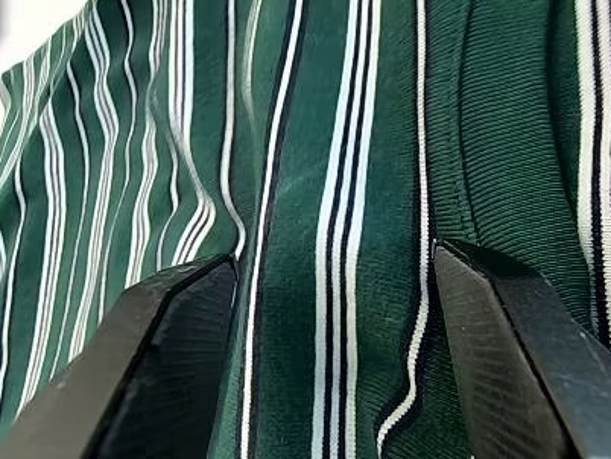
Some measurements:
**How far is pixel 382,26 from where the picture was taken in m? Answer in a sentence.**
The camera is 0.130 m from pixel 382,26.

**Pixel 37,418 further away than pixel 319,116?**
no

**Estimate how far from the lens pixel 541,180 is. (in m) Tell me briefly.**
Around 0.089 m.

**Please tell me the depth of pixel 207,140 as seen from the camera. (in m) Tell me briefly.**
Approximately 0.169 m.

